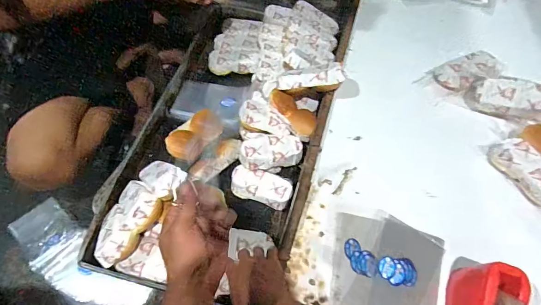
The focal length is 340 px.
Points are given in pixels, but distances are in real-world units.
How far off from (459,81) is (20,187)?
44.79 inches

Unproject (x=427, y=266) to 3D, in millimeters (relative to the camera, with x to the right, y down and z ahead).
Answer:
(270, 196, 585)

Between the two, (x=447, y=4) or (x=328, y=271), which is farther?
(x=447, y=4)

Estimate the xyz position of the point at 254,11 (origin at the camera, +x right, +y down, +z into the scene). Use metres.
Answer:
(-0.052, -0.448, 1.085)

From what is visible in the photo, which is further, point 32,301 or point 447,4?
point 447,4

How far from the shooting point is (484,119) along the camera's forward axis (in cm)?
76.4

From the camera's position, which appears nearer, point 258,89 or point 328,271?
point 328,271

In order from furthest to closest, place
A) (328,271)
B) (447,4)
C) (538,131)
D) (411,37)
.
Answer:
(447,4) > (411,37) > (538,131) > (328,271)

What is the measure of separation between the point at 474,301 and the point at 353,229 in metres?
0.21

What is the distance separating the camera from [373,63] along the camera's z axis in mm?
866

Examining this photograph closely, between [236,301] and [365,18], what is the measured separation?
0.81 meters

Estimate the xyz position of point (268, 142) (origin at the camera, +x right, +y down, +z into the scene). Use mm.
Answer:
(-4, -22, 751)

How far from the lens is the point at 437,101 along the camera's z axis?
80.2 cm

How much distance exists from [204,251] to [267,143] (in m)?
0.40

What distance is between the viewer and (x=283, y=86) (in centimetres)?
76.1

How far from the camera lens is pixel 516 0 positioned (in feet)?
3.57

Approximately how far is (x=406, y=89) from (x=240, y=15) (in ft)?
1.85

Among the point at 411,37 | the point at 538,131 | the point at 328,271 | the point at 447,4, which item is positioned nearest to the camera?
the point at 328,271

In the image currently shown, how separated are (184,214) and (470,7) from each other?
43.91 inches

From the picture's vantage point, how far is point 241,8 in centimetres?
107.0

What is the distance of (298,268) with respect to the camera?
578 mm

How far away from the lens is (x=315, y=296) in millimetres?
559

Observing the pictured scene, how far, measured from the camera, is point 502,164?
0.70 meters
